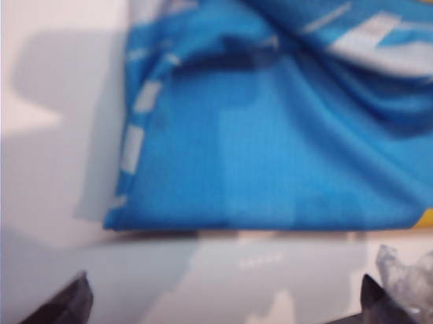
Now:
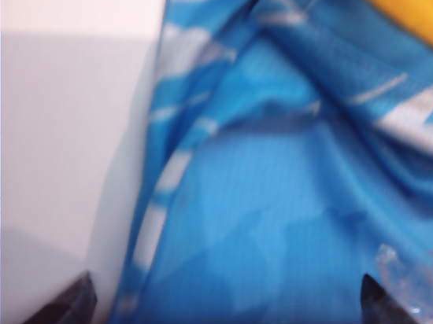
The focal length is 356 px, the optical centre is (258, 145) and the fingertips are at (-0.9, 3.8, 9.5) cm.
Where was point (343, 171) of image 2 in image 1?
[310, 99]
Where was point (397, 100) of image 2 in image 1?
[345, 27]
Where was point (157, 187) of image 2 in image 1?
[133, 111]
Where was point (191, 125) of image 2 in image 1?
[158, 60]
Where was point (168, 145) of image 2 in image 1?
[141, 79]
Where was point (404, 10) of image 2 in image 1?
out of view
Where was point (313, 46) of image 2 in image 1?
out of view
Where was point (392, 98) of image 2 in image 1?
[340, 26]
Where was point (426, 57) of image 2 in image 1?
out of view
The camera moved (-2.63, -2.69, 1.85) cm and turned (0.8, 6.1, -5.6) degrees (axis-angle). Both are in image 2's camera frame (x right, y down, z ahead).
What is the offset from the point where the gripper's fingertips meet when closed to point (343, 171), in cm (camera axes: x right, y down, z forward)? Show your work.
Same point in image 1: (310, 99)
Lens distortion: small
Without the rotation = (310, 99) rotated by (-0.8, -6.1, 5.6) degrees = (276, 108)
Parallax in x = 276 - 343 = -67 px
Pixels from centre = 276 - 258 = 18 px
Depth = (focal length * move right - pixels from centre * move ahead) / parallax = (356 * (-2.63) - 18 * 1.85) / (-67) = (-936.28 - 33.3) / (-67) = -969.58 / (-67) = 14.5 cm
Right of the camera = (x - centre x) * depth / focal length = (343 - 258) * 14.5 / 356 = 3.5 cm
Down from the camera = (y - centre y) * depth / focal length = (171 - 145) * 14.5 / 356 = 1.1 cm
Offset = (right, down, depth) - fingertips = (3.5, 1.1, 14.5) - (-0.9, 3.8, 9.5) = (4.4, -2.7, 5.0) cm
If I closed now, would that point be between the fingertips? no
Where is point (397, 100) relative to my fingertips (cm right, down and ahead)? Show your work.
Same point in image 1: (345, 27)
Lens distortion: small
Without the rotation = (345, 27) rotated by (-0.8, -6.1, 5.6) degrees = (316, 42)
Parallax in x = 316 - 397 = -81 px
Pixels from centre = 316 - 258 = 58 px
Depth = (focal length * move right - pixels from centre * move ahead) / parallax = (356 * (-2.63) - 58 * 1.85) / (-81) = (-936.28 - 107.3) / (-81) = -1043.58 / (-81) = 12.9 cm
Right of the camera = (x - centre x) * depth / focal length = (397 - 258) * 12.9 / 356 = 5.0 cm
Down from the camera = (y - centre y) * depth / focal length = (100 - 145) * 12.9 / 356 = -1.6 cm
Offset = (right, down, depth) - fingertips = (5.0, -1.6, 12.9) - (-0.9, 3.8, 9.5) = (5.9, -5.4, 3.4) cm
If I closed now, would that point be between the fingertips? no
